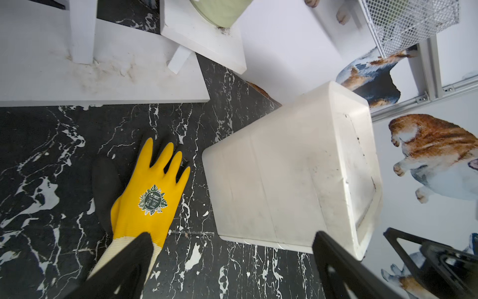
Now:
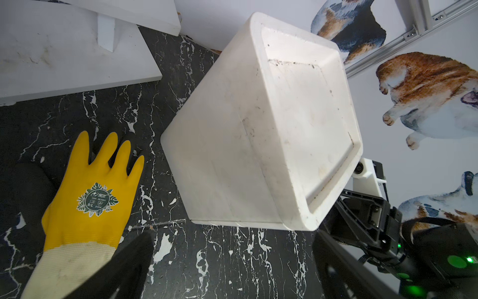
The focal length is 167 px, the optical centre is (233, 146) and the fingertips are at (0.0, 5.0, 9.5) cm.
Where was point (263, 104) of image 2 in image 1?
[330, 150]
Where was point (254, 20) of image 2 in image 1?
[329, 86]
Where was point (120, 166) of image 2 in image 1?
[172, 173]
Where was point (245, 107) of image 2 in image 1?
[312, 148]
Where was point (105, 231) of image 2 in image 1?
[155, 230]
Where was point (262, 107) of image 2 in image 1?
[329, 151]
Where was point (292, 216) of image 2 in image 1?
[344, 245]
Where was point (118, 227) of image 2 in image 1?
[164, 228]
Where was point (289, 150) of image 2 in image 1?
[348, 189]
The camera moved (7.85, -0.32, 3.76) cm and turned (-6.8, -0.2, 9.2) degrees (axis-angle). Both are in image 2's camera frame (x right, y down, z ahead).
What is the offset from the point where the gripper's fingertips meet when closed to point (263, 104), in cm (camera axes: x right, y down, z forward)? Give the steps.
In image 1: (330, 150)
Lens distortion: small
Without the rotation = (330, 150) rotated by (6.8, 0.2, -9.2) degrees = (330, 114)
Parallax in x = 330 - 263 = 67 px
Pixels from centre = 330 - 233 = 97 px
Depth = (focal length × move right - pixels from centre × move ahead) / parallax = (167 × 7.85 - 97 × 3.76) / 67 = (1310.95 - 364.72) / 67 = 946.23 / 67 = 14.1 cm
Right of the camera ≈ 2.5 cm
Down from the camera ≈ -3.3 cm
From the fingertips = (right, down, depth) - fingertips = (2.5, -3.3, 14.1) - (0.0, 5.0, 9.5) = (2.5, -8.3, 4.6) cm
Would closing now pinch that exact spot? no
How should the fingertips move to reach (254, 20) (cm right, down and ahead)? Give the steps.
In image 1: (329, 86)
Lens distortion: small
Without the rotation = (329, 86) rotated by (6.8, 0.2, -9.2) degrees = (322, 47)
Parallax in x = 322 - 254 = 68 px
Pixels from centre = 322 - 233 = 89 px
Depth = (focal length × move right - pixels from centre × move ahead) / parallax = (167 × 7.85 - 89 × 3.76) / 68 = (1310.95 - 334.64) / 68 = 976.31 / 68 = 14.4 cm
Right of the camera ≈ 1.8 cm
Down from the camera ≈ -10.2 cm
From the fingertips = (right, down, depth) - fingertips = (1.8, -10.2, 14.4) - (0.0, 5.0, 9.5) = (1.8, -15.2, 4.9) cm
Would closing now pinch that exact spot? no
